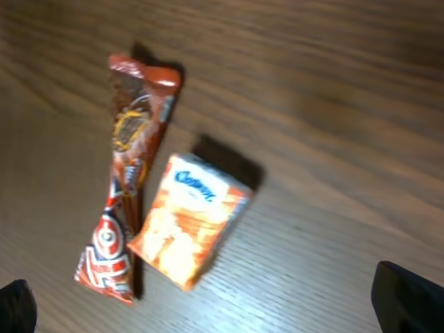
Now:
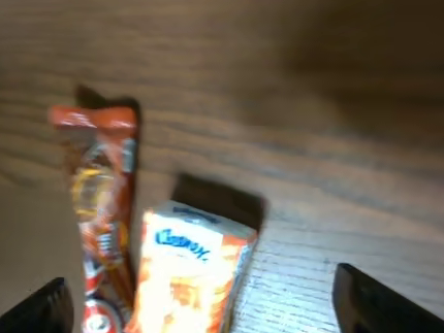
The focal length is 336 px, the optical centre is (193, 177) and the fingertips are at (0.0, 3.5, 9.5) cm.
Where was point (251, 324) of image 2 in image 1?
[227, 266]
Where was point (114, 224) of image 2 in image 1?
[140, 160]
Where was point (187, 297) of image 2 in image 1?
[188, 226]
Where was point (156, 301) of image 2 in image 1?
[162, 225]
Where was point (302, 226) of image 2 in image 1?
[287, 196]
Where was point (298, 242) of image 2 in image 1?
[282, 209]
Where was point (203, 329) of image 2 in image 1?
[194, 253]
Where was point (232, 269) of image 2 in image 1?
[228, 213]
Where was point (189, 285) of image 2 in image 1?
[192, 217]
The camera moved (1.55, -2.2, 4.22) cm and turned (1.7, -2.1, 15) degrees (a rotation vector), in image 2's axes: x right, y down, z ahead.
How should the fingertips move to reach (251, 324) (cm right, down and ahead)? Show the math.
Same point in image 1: (227, 266)
Lens distortion: small
Corrected for the turn = (227, 266) rotated by (-1.7, 2.1, -15) degrees = (263, 264)
Parallax in y = 264 - 324 = -60 px
Pixels from centre = 264 - 177 = 87 px
Depth = (focal length · move down - pixels from centre · move ahead) / parallax = (336 · (-2.2) - 87 · 4.22) / (-60) = (-739.2 - 367.14) / (-60) = -1106.34 / (-60) = 18.4 cm
Right of the camera = (x - centre x) · depth / focal length = (251 - 193) · 18.4 / 336 = 3.2 cm
Down from the camera = (y - centre y) · depth / focal length = (324 - 177) · 18.4 / 336 = 8.0 cm
Offset = (right, down, depth) - fingertips = (3.2, 8.0, 18.4) - (0.0, 3.5, 9.5) = (3.2, 4.5, 8.9) cm
Would closing now pinch that exact spot? no
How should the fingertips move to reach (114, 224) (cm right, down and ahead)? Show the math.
Same point in image 1: (140, 160)
Lens distortion: small
Corrected for the turn = (140, 160) rotated by (-1.7, 2.1, -15) degrees = (151, 183)
Parallax in y = 183 - 224 = -41 px
Pixels from centre = 183 - 177 = 6 px
Depth = (focal length · move down - pixels from centre · move ahead) / parallax = (336 · (-2.2) - 6 · 4.22) / (-41) = (-739.2 - 25.32) / (-41) = -764.52 / (-41) = 18.6 cm
Right of the camera = (x - centre x) · depth / focal length = (114 - 193) · 18.6 / 336 = -4.4 cm
Down from the camera = (y - centre y) · depth / focal length = (224 - 177) · 18.6 / 336 = 2.6 cm
Offset = (right, down, depth) - fingertips = (-4.4, 2.6, 18.6) - (0.0, 3.5, 9.5) = (-4.4, -0.9, 9.1) cm
Would closing now pinch that exact spot? no
